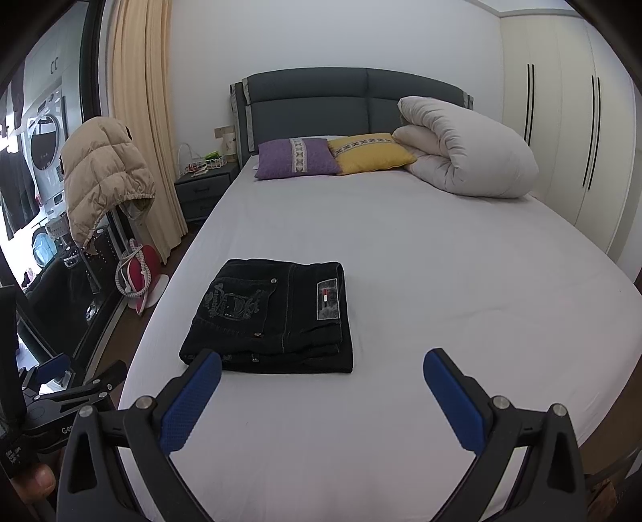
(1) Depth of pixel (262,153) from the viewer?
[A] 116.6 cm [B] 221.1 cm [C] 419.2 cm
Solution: A
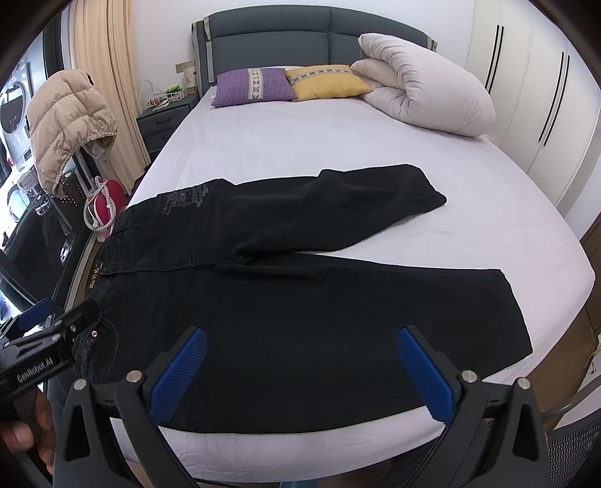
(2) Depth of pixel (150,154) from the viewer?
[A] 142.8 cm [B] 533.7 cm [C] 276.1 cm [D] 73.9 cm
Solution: A
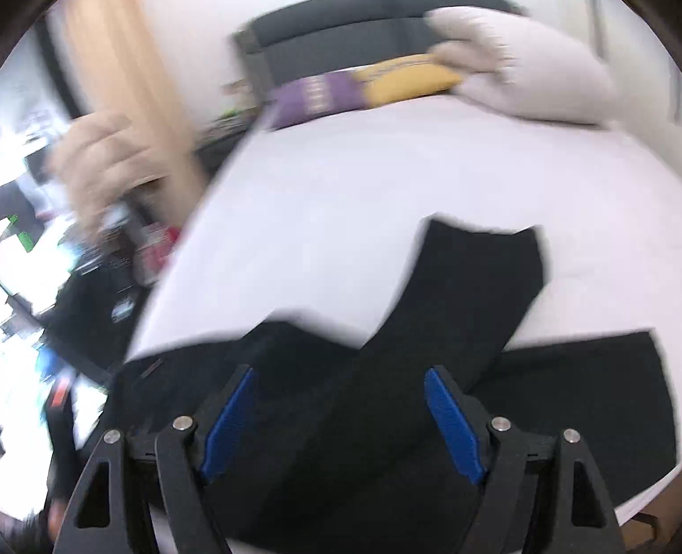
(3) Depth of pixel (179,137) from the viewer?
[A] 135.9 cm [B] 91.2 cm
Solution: A
